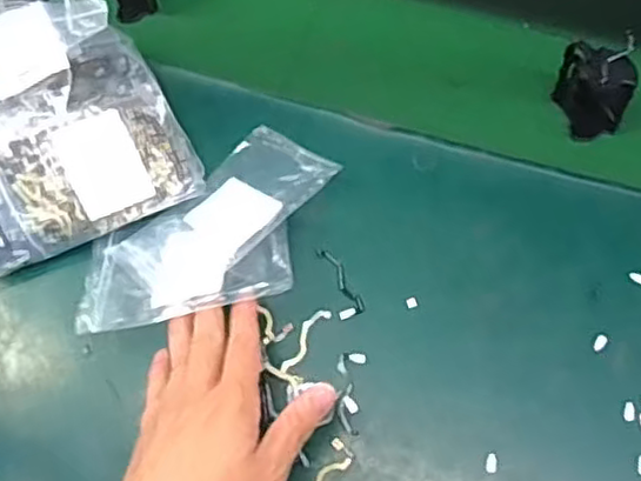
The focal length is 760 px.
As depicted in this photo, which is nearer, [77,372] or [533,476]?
[533,476]

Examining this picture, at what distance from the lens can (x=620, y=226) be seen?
531 mm

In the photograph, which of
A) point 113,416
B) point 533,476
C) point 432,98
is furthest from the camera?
point 432,98

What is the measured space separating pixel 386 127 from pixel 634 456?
0.949ft

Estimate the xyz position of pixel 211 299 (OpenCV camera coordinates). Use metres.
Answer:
(-0.072, 0.039, 0.520)

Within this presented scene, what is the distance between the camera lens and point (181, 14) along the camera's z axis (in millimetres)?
675

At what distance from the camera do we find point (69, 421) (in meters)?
0.54

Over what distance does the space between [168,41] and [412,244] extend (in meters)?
0.28

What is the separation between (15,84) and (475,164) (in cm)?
33.0

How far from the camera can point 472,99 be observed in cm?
59.4

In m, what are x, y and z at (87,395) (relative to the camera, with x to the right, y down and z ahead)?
(-0.159, 0.105, 0.543)

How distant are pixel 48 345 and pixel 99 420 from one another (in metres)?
0.07

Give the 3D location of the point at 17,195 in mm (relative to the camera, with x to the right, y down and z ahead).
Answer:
(-212, -32, 549)

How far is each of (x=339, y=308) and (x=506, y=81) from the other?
225 mm

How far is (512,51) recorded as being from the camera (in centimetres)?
59.7

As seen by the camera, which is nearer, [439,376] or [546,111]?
[439,376]

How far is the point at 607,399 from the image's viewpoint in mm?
493

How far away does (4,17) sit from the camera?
0.53 m

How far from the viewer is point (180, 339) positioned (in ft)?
1.69

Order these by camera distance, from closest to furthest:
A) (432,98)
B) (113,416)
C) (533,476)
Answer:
(533,476) < (113,416) < (432,98)

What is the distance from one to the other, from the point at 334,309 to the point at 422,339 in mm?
64

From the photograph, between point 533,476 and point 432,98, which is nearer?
point 533,476

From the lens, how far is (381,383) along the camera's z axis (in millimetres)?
517
